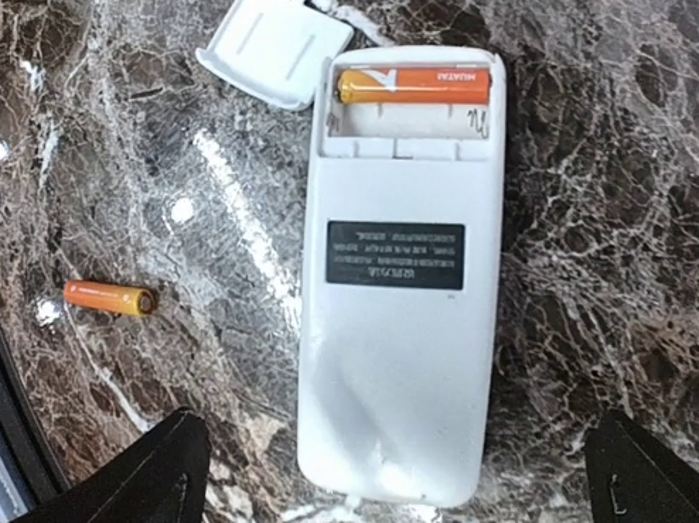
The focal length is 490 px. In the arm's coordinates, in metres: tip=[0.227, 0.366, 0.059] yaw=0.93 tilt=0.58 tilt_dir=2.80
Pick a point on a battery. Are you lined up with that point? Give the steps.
Battery: at (385, 85)
Going straight down, the gripper lands at: (421, 403)
Offset right in the picture ≈ -0.010 m
Offset up in the picture ≈ 0.087 m
Picture right, in the arm's axes = (cos(yaw), sin(yaw)) = (cos(0.93), sin(0.93)) = (0.598, 0.802)
Picture up, in the arm's axes = (-sin(yaw), cos(yaw)) = (-0.802, 0.598)
Move = offset right × picture right + offset up × picture up = -0.010 × (0.598, 0.802) + 0.087 × (-0.802, 0.598) = (-0.076, 0.044) m
New position = tip + move = (0.227, 0.366) + (-0.076, 0.044) = (0.151, 0.410) m
Length of the move = √((-0.076)² + 0.044²) = 0.088 m
Lined up (within 0.02 m)? 0.088 ≥ 0.02, so no
